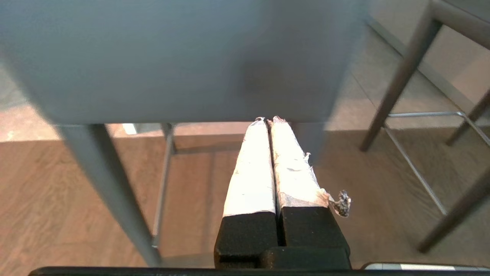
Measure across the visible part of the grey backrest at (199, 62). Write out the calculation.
True size ~ 35.4 cm
Edge pixels: (7, 62), (347, 62)
Apparent size = 347 - 7 = 340 px
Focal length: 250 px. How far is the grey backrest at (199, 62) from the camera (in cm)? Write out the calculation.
Depth = focal length * true size / apparent size = 250 * 35.4 / 340 = 26.0 cm
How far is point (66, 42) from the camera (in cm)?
23.9
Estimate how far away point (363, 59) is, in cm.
156.4
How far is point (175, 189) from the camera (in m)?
0.880
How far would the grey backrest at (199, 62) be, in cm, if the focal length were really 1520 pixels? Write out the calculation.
Depth = focal length * true size / apparent size = 1520 * 35.4 / 340 = 158.3 cm
